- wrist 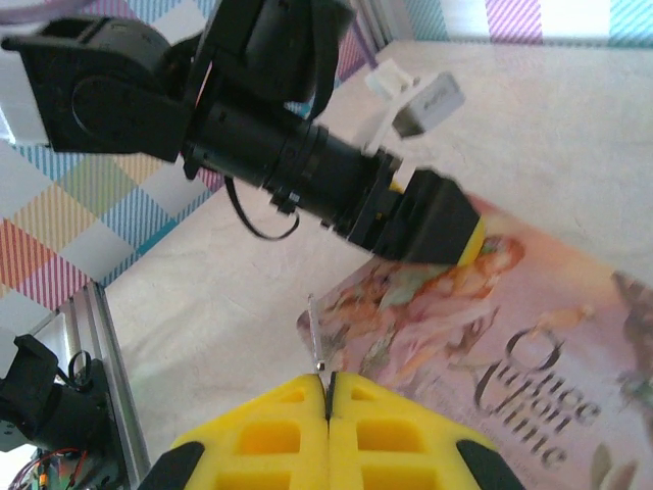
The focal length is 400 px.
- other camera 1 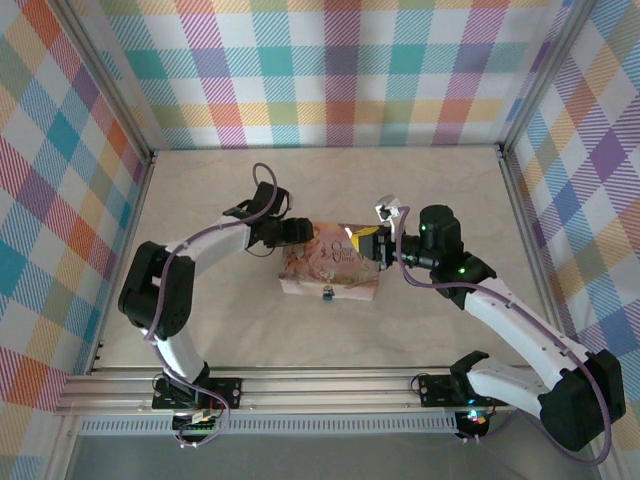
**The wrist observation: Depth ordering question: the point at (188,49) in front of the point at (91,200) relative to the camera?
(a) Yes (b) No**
(a)

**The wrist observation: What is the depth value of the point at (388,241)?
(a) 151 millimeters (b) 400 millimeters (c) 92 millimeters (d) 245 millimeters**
(d)

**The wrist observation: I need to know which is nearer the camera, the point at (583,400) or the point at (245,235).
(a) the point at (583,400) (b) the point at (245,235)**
(a)

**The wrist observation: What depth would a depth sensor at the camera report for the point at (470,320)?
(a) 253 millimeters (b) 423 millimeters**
(a)

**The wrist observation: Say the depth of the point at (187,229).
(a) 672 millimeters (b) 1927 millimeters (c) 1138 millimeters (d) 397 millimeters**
(a)

